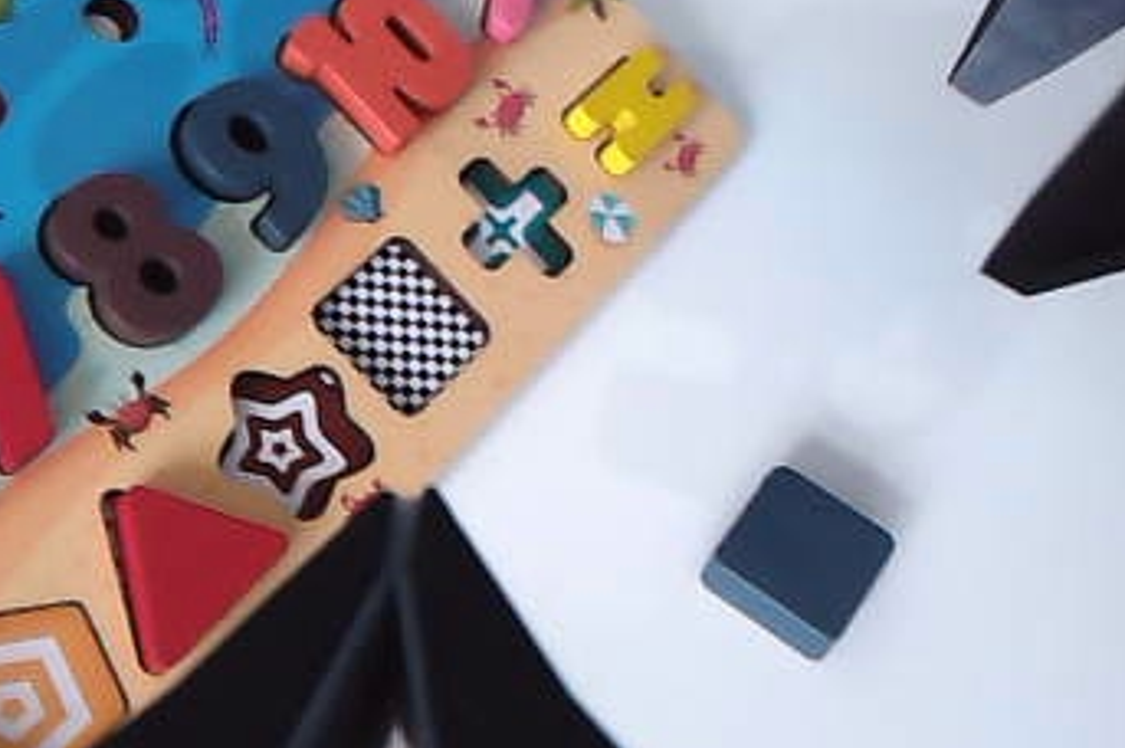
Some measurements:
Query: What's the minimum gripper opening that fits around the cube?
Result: 1.3 in.
